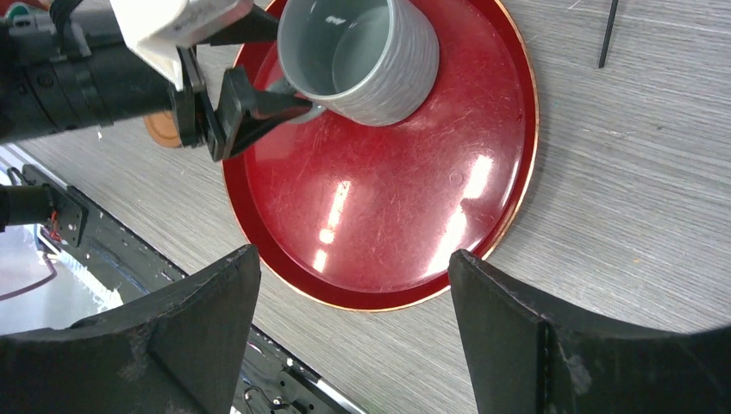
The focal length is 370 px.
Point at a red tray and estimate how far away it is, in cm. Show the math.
Position in the image: (361, 200)
Opposite edges: (278, 275), (528, 59)
Apparent size = √((528 − 278)² + (275 − 59)²) = 330 px
Actual size ≈ 28.1 cm
Distance from the camera = focal length × actual size / apparent size = 370 × 28.1 / 330 = 31.5 cm
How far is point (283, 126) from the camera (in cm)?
37.9
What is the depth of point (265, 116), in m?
0.238
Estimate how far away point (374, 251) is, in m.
0.340
